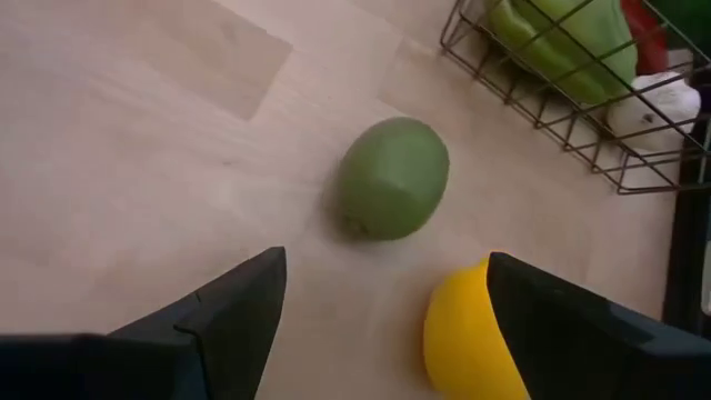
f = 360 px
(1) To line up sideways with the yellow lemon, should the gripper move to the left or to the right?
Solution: right
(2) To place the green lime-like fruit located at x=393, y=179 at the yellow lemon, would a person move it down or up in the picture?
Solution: down
